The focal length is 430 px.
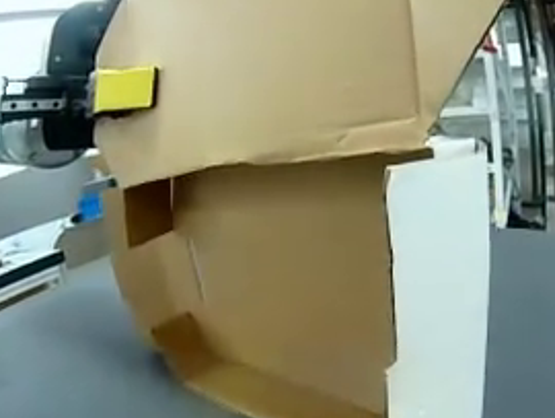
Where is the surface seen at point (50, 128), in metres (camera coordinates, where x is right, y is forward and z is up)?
(-0.159, 0.272, 0.064)

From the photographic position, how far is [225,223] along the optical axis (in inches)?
9.91

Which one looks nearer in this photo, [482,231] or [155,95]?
[482,231]

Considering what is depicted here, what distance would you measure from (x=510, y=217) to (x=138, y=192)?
267.5 centimetres

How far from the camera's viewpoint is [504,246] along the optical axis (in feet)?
1.57

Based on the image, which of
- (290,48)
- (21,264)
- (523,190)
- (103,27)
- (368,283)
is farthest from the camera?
(523,190)

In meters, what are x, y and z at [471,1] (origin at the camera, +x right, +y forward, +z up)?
(0.049, 0.101, 0.060)

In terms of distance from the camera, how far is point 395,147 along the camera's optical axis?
0.415 feet

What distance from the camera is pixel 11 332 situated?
46.7 centimetres

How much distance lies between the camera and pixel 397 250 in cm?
10.8

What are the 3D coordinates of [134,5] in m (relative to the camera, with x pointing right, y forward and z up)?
(-0.090, 0.239, 0.129)

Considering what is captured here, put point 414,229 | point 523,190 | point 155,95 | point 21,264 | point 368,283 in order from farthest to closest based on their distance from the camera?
point 523,190 → point 21,264 → point 155,95 → point 368,283 → point 414,229

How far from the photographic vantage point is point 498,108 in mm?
2309

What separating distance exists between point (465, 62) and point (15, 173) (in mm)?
3240

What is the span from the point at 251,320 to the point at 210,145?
0.12 m

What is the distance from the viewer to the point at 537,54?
2.21 m

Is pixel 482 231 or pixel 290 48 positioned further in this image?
pixel 290 48

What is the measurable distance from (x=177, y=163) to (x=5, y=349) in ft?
1.23

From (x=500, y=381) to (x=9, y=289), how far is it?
53.25 inches

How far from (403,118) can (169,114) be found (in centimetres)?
12.3

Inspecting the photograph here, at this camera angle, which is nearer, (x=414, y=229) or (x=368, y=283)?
(x=414, y=229)

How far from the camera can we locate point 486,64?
226.4 centimetres

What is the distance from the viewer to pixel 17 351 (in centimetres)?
39.3
